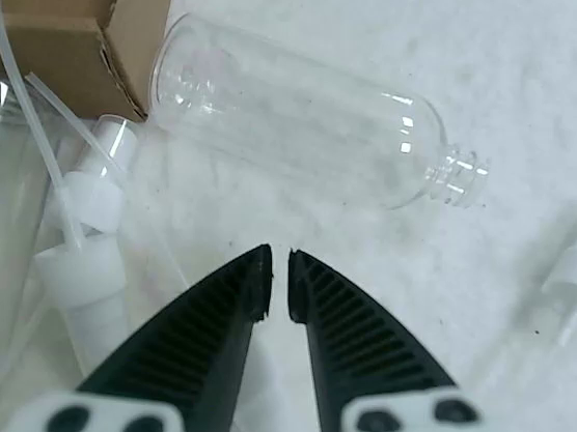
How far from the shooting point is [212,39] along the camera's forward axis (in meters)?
0.195

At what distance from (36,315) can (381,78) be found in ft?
0.514

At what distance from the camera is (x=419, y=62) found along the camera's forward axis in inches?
7.77

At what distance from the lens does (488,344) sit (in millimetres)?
163

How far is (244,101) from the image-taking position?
18.8 centimetres

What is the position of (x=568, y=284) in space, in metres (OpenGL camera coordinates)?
(0.096, -0.023, -0.159)

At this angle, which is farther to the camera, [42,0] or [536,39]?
[536,39]

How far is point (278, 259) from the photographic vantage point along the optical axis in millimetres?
170

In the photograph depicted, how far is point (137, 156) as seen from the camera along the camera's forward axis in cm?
18.0

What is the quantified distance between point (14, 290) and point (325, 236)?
0.108m

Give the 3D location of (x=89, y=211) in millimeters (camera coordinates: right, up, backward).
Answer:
(-68, 1, -163)

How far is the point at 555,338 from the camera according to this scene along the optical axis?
0.165 meters

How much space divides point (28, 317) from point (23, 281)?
0.012 metres

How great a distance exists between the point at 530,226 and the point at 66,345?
0.171 meters

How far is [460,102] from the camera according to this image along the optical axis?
19.2 centimetres

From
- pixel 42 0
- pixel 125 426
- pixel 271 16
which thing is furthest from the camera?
pixel 271 16

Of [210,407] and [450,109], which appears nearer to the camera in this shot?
[210,407]

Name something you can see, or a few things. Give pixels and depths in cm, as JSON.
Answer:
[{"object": "bare bottle", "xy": [302, 128], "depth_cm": 18.5}]
